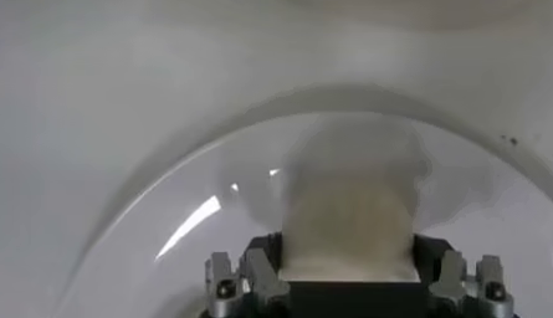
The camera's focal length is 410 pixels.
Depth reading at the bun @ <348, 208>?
Roughly 22.7 centimeters.
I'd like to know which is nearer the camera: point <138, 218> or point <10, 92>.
point <138, 218>
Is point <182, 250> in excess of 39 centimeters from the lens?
no
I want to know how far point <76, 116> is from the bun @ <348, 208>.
Around 17.5 centimeters.
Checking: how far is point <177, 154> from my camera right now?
Point <177, 154> sits about 25.9 centimeters away.
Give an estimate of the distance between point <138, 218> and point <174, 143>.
Around 5.0 centimeters, point to point.
